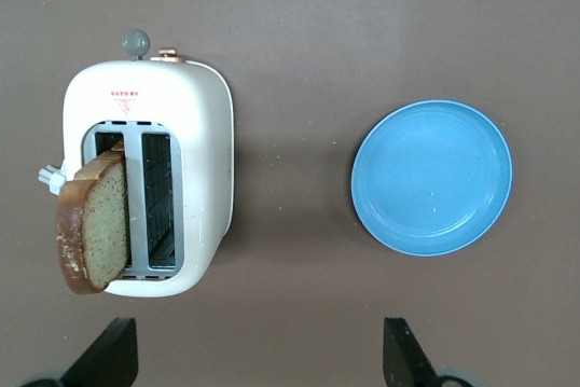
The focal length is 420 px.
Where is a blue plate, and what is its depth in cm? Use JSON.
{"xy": [431, 171], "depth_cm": 52.8}
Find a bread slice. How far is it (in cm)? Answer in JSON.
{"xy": [92, 207], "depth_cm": 32.0}
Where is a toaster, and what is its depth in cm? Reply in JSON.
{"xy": [166, 105], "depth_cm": 35.8}
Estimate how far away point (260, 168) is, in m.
0.54
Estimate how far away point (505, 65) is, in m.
0.51
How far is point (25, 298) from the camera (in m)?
0.58
